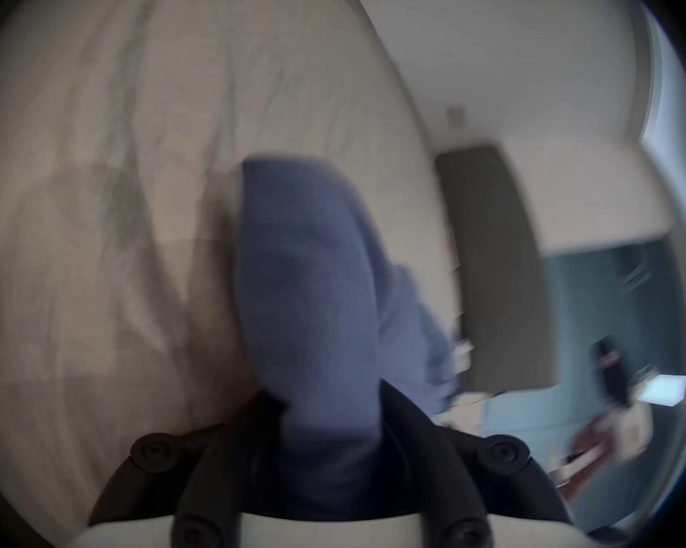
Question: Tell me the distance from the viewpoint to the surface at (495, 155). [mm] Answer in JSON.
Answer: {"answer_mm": 1087}

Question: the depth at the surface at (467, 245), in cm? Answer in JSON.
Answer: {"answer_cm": 106.0}

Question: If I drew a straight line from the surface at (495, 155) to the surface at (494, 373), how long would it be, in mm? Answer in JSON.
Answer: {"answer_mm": 1253}

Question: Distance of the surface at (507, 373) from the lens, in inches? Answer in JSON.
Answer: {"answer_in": 30.4}

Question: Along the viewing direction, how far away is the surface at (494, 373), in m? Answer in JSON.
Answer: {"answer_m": 0.809}

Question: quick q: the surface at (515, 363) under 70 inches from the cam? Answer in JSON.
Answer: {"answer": true}

